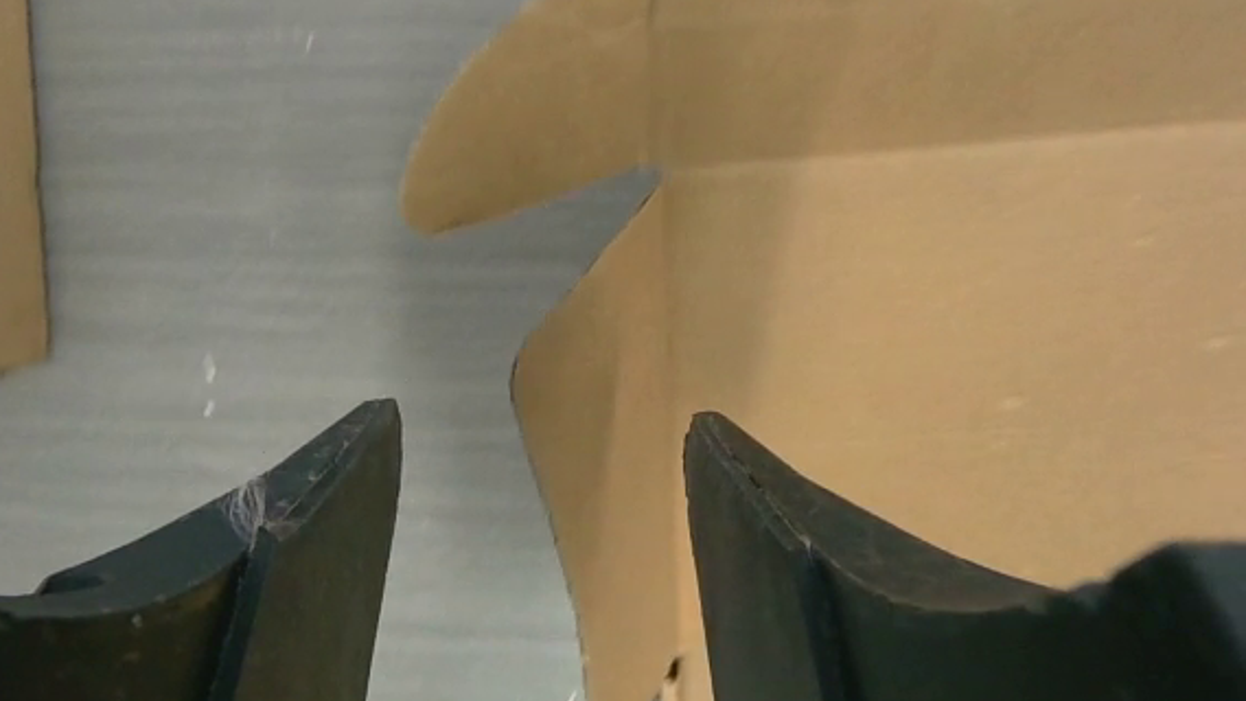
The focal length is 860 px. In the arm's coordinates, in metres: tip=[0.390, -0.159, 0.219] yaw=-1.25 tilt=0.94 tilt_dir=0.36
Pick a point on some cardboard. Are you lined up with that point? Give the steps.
Cardboard: at (936, 246)
Where the gripper would land if lowered straight down: (567, 387)
Gap right in the image ≈ 0.129 m
Gap up in the image ≈ 0.051 m
Image right, in the arm's axes = (cos(yaw), sin(yaw)) = (cos(-1.25), sin(-1.25)) = (0.315, -0.949)
Image up, in the arm's axes = (-sin(yaw), cos(yaw)) = (0.949, 0.315)
Move = gap right × image right + gap up × image up = 0.129 × (0.315, -0.949) + 0.051 × (0.949, 0.315) = (0.089, -0.106) m
Target = tip + move = (0.390, -0.159) + (0.089, -0.106) = (0.479, -0.265) m
Length of the move = √(0.089² + (-0.106)²) = 0.138 m
Lined up (within 0.02 m)? 0.138 ≥ 0.02, so no
